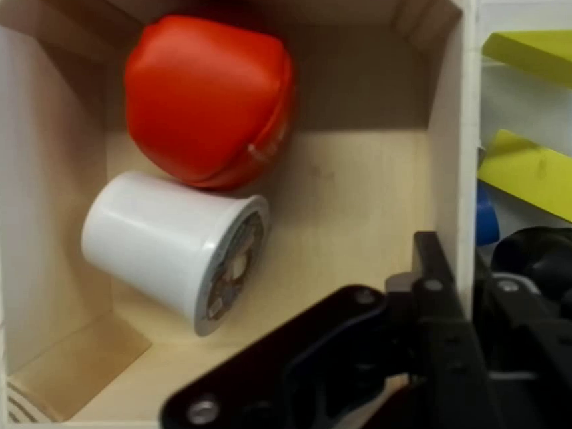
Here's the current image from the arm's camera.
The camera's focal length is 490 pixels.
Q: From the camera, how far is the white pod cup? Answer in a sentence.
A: Measured from the camera, the white pod cup is 14.1 cm away.
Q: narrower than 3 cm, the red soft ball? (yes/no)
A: no
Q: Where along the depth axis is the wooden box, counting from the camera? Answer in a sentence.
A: Measured from the camera, the wooden box is 17.8 cm away.
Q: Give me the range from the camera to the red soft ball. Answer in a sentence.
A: Seen from the camera, the red soft ball lies at a depth of 13.2 cm.
